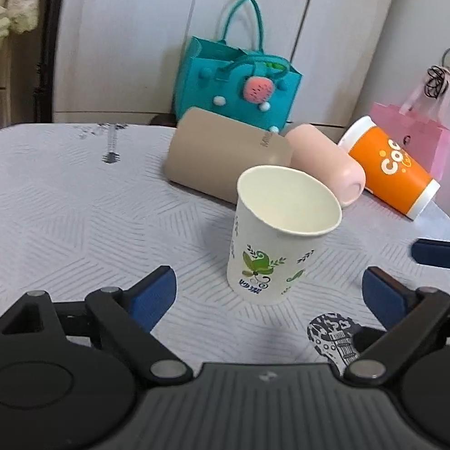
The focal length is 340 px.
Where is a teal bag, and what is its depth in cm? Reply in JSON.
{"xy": [241, 86], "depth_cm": 79.2}
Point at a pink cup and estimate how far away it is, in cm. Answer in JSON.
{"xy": [328, 168], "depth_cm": 35.9}
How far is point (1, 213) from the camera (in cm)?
21.6
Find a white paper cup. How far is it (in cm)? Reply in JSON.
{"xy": [282, 236], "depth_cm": 18.9}
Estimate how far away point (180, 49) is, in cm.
86.2
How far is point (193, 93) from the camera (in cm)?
77.0
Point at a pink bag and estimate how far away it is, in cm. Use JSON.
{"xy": [421, 136], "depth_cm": 93.0}
